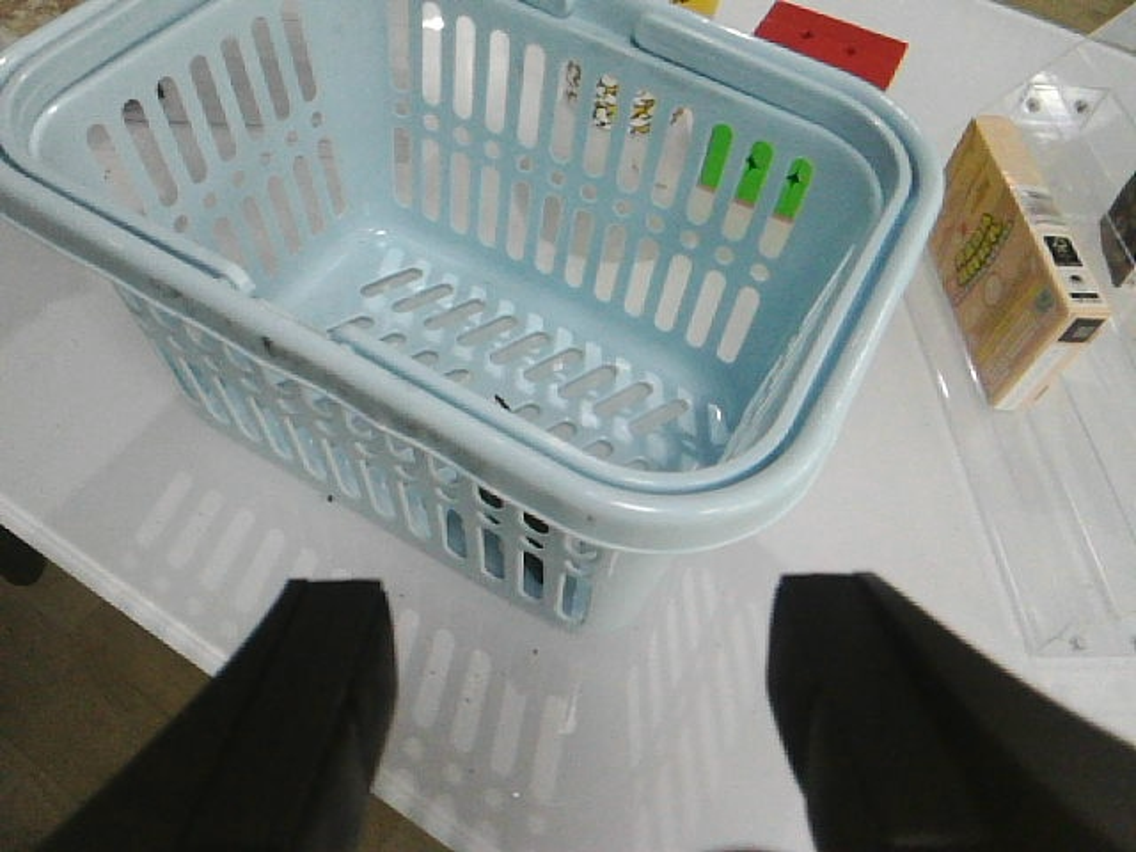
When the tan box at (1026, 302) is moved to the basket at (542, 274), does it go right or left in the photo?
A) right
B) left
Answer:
B
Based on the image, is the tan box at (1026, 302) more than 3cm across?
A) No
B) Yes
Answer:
B
